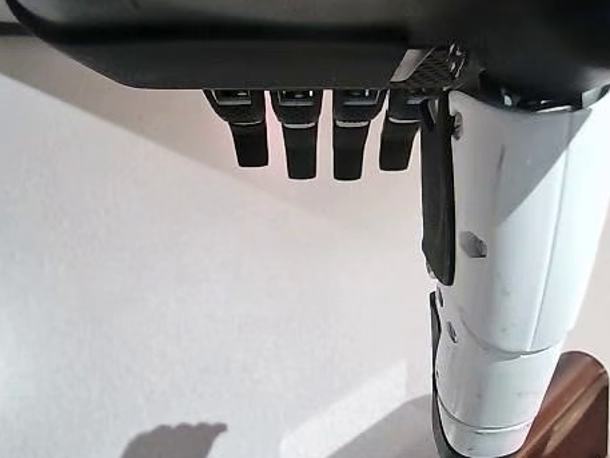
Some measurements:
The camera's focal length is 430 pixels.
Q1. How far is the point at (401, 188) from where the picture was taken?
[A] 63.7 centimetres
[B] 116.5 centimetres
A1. [B]

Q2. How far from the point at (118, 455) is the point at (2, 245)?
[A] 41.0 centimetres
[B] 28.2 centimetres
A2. [A]

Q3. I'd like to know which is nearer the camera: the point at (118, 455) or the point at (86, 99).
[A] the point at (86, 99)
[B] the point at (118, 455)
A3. [B]

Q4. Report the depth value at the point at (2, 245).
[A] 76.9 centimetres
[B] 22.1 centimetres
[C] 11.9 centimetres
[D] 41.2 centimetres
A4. [A]

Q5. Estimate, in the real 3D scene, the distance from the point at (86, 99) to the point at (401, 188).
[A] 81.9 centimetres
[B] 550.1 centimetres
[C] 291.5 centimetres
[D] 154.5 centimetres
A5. [A]

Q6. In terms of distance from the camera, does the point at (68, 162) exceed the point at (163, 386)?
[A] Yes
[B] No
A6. [A]

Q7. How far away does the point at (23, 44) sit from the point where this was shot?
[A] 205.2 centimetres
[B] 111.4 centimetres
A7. [B]

